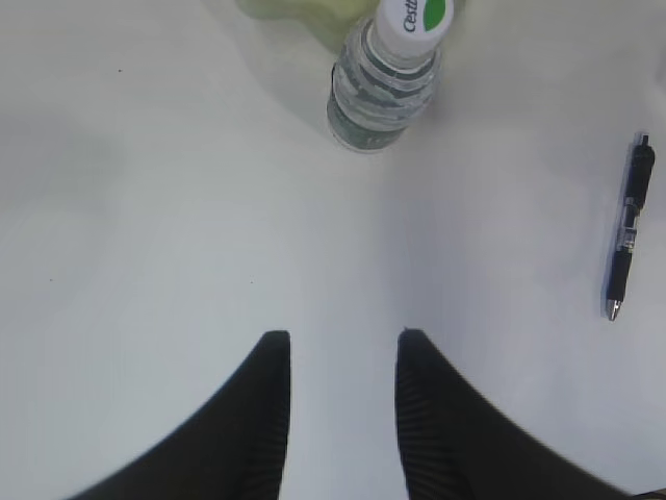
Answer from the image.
1. Could you tell me how far to the left or right the bottle near (x=385, y=77) is from the fingers? (in inches)
1 to the right
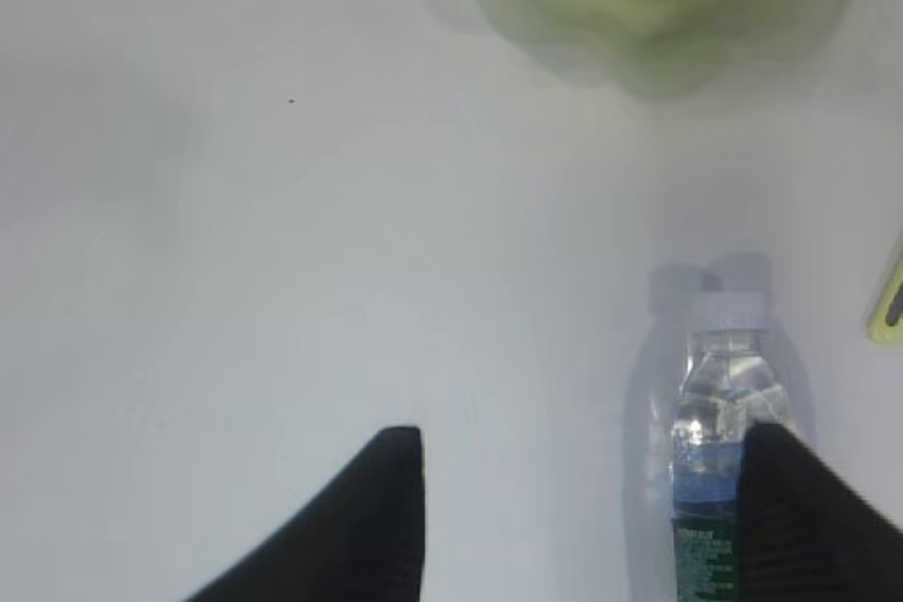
2. Could you tell me how far to the left or right the bottle is from the fingers? (in inches)
3 to the right
